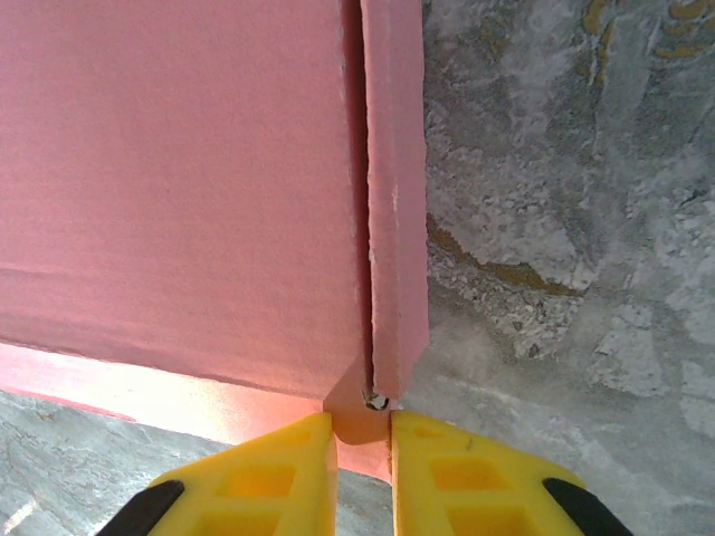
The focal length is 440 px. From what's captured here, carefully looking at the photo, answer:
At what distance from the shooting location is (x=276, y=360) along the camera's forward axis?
8.8 cm

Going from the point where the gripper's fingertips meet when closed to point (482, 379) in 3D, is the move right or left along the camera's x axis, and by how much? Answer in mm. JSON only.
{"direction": "right", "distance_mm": 28}

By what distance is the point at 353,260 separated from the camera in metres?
0.076

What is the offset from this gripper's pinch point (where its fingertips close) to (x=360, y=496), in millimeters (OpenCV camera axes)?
(-1, 33, 37)

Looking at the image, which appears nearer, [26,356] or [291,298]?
[291,298]

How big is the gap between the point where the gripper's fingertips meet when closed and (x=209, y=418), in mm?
38

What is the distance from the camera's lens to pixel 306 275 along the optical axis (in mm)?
80

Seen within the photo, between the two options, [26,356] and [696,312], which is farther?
[26,356]

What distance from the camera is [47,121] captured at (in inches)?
3.77

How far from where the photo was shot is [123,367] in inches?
4.22

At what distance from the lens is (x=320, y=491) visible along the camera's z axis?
6.3 centimetres

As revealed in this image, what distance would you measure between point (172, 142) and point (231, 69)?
0.063 ft

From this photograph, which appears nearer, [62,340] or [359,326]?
[359,326]

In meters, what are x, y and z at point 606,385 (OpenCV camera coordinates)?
(0.053, 0.025, 0.093)

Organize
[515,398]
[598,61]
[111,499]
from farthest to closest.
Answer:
[111,499] > [515,398] > [598,61]

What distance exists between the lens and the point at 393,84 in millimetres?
70

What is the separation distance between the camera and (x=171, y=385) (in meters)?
0.103

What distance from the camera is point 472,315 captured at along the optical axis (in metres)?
0.100

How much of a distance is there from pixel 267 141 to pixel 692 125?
0.241 ft

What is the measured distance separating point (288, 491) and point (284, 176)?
1.99 inches

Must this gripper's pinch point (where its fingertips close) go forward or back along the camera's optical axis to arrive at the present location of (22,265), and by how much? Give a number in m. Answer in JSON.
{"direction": "forward", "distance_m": 0.018}

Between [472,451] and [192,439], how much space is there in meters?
0.114

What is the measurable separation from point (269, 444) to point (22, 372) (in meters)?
0.098

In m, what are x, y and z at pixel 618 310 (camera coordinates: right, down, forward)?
(0.052, 0.009, 0.088)

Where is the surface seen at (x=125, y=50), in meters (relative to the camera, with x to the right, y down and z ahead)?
(-0.045, -0.042, 0.084)

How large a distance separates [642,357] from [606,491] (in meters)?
0.035

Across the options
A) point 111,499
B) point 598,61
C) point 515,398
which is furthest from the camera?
point 111,499
